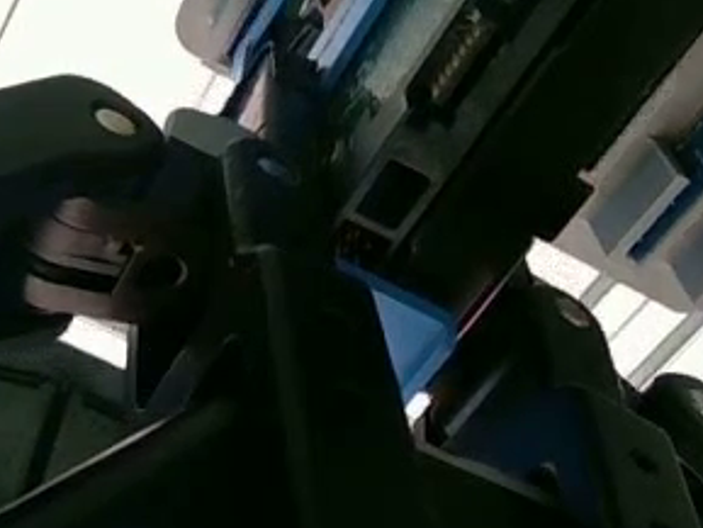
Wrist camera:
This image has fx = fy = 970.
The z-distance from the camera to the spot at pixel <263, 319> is 0.091 m.
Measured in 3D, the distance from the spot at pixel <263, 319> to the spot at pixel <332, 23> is 0.085 m.
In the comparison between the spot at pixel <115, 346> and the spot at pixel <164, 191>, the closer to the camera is the spot at pixel <164, 191>.
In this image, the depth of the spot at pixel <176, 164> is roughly 0.117 m.
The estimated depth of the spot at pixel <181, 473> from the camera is 0.081 m.
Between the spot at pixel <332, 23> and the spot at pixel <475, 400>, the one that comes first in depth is the spot at pixel <475, 400>.
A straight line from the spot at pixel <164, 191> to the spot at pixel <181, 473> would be 0.043 m long.
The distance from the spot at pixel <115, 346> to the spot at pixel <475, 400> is 0.250 m.
